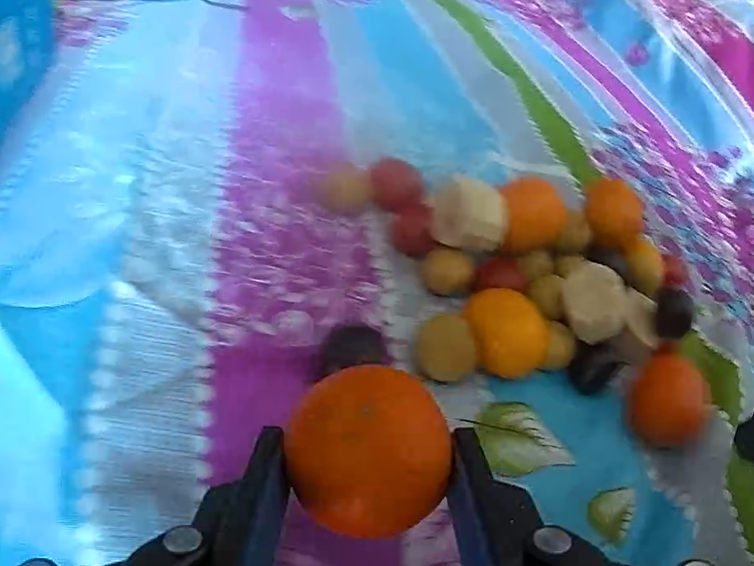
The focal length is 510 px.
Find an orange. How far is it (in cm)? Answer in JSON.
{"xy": [369, 449], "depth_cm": 9.9}
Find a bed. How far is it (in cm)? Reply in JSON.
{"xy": [171, 262], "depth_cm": 17.8}
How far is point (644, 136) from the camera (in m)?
0.403
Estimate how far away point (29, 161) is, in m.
0.185
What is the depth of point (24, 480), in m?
0.116
